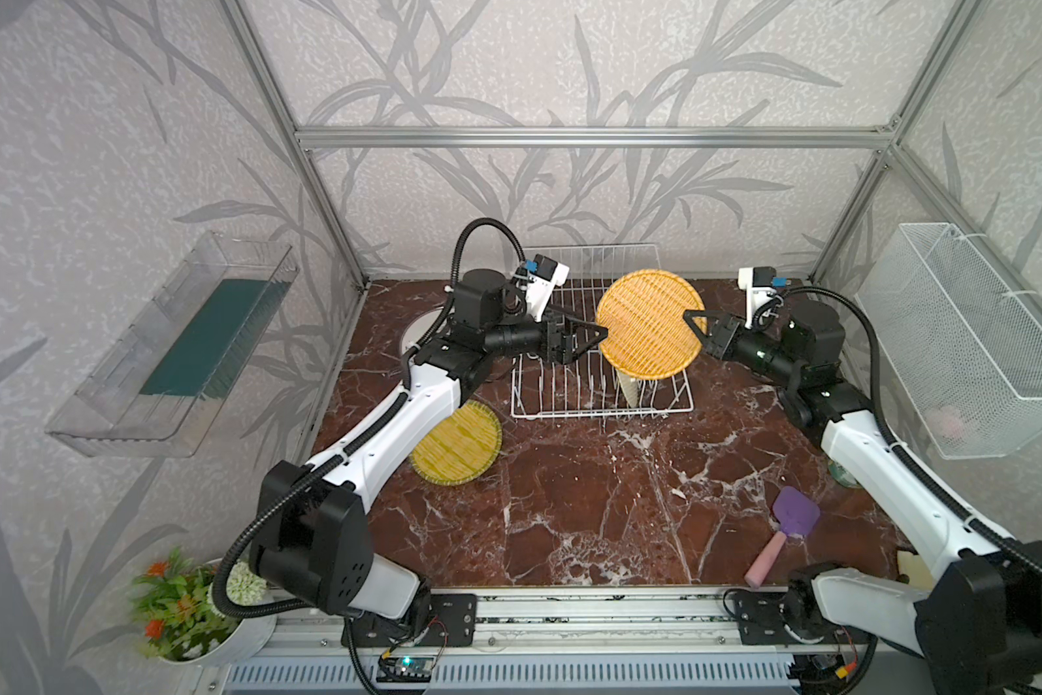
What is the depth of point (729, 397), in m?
1.019
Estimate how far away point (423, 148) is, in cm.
100.5
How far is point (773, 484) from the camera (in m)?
0.896
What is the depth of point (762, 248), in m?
1.227
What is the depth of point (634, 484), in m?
0.899
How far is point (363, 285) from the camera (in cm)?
125.4
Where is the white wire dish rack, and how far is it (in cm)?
(594, 391), 102.8 cm
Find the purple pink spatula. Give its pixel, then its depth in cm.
(794, 512), 85.6 cm
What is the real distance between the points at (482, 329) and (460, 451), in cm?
40.2
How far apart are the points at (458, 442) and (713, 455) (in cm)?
49.7
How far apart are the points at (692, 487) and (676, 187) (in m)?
0.640
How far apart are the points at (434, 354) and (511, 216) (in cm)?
60.9
